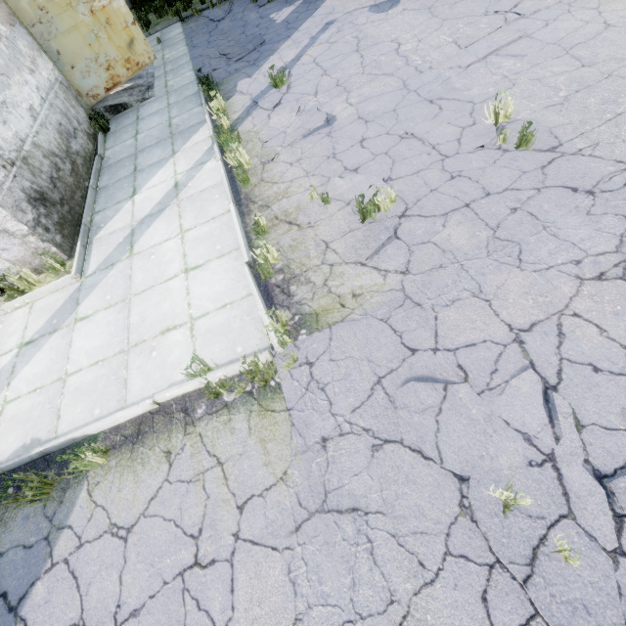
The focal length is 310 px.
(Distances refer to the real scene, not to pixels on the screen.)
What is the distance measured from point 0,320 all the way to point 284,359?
5645 mm

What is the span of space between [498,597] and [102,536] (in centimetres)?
358

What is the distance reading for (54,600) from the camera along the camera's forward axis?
117 inches

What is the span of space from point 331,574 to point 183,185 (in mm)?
6711

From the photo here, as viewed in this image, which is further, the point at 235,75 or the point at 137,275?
the point at 235,75

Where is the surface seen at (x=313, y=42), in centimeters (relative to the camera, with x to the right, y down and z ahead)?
(1, -739, 855)

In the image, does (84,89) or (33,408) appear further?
(84,89)

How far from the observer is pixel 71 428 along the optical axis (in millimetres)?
3957

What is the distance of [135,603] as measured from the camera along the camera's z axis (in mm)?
2781

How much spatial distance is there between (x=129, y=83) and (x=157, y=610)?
1382cm

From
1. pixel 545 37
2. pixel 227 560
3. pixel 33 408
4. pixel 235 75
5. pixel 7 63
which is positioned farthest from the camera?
pixel 235 75

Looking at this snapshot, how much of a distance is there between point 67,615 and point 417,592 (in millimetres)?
3162

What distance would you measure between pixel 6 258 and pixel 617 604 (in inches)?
346

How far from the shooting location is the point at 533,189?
13.1 ft

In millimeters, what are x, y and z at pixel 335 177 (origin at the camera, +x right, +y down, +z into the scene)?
(377, -2222, 5133)

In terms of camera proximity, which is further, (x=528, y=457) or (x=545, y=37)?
(x=545, y=37)

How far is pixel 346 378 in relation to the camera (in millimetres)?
3346

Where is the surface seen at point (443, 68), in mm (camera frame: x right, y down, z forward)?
(2524, -4718, 6051)

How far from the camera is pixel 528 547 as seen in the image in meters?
2.27

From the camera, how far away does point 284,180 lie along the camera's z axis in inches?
218

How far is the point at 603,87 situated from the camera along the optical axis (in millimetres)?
4617

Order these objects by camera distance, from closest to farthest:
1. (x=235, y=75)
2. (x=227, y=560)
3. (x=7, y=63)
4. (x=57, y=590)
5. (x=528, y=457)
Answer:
1. (x=528, y=457)
2. (x=227, y=560)
3. (x=57, y=590)
4. (x=7, y=63)
5. (x=235, y=75)

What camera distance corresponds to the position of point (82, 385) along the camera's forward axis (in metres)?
4.29
